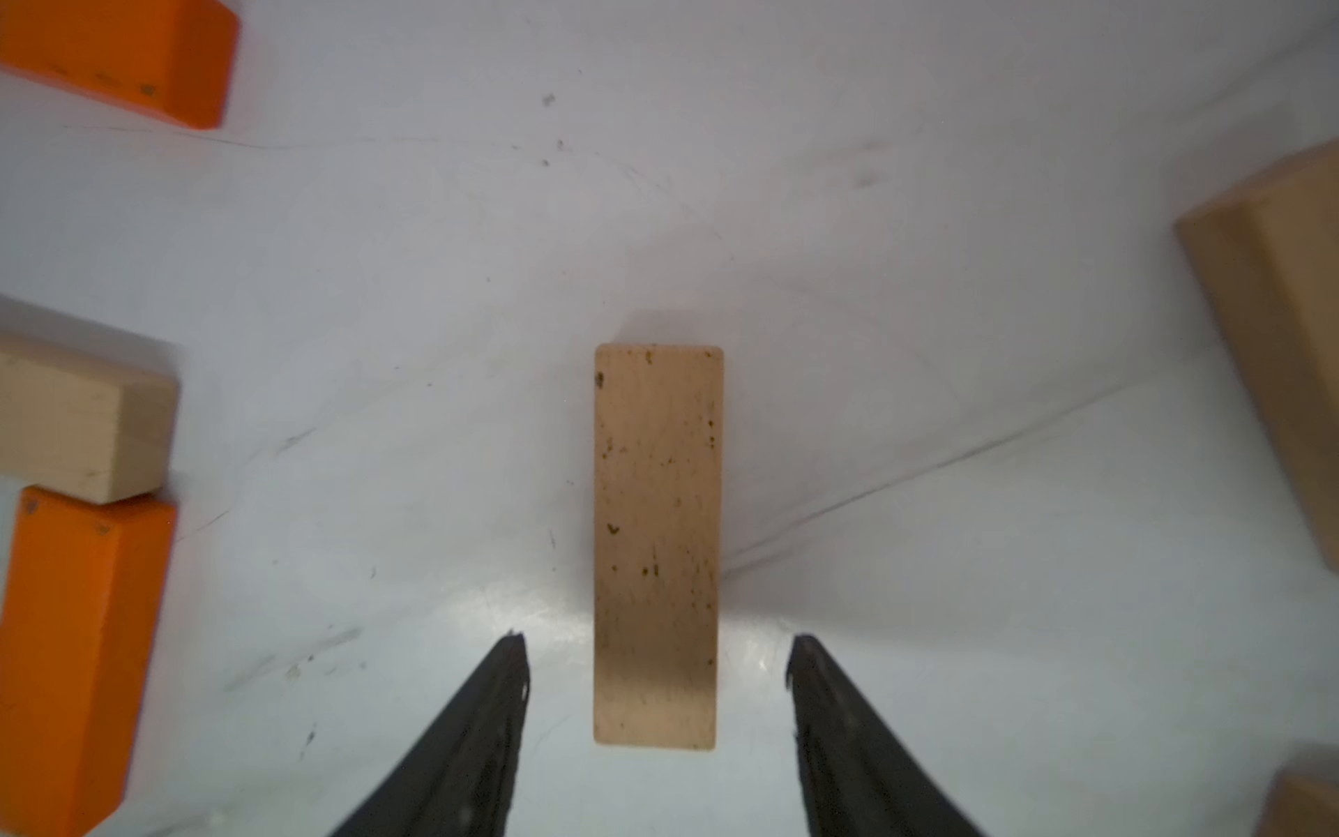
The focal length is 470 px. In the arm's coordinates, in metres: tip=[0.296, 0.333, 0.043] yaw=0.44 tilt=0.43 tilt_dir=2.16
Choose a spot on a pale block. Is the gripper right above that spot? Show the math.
Pale block: pixel (655, 506)
Spot straight below the gripper: (658, 650)
Gap right in the image ≈ -0.001 m
Gap up in the image ≈ 0.030 m
Image right, in the arm's axes = (cos(yaw), sin(yaw)) = (cos(0.44), sin(0.44)) = (0.905, 0.426)
Image up, in the arm's axes = (-sin(yaw), cos(yaw)) = (-0.426, 0.905)
Move = gap right × image right + gap up × image up = -0.001 × (0.905, 0.426) + 0.030 × (-0.426, 0.905) = (-0.014, 0.027) m
Target = tip + move = (0.296, 0.333) + (-0.014, 0.027) = (0.282, 0.360) m
Distance to move = √((-0.014)² + 0.027²) = 0.030 m
Lined up (within 0.02 m)? 0.030 ≥ 0.02, so no
